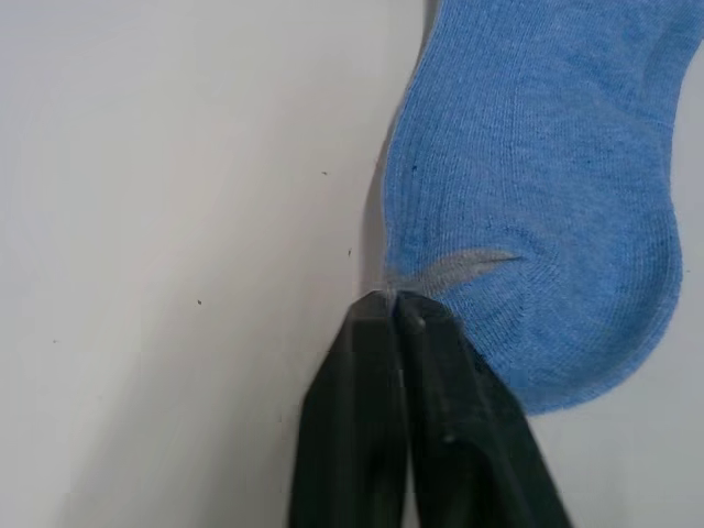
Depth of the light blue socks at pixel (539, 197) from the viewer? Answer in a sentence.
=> Its depth is about 119 mm.
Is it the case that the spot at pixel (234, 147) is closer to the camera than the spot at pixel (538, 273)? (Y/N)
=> N
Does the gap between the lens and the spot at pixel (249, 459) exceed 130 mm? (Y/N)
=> N
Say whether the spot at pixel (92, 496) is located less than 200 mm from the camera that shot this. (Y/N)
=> Y
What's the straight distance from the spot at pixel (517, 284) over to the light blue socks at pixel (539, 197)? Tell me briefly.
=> Roughly 29 mm in a straight line.
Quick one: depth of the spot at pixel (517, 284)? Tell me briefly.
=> Somewhere near 106 mm.
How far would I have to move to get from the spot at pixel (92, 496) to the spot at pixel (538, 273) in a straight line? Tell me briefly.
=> Best guess: 120 mm.
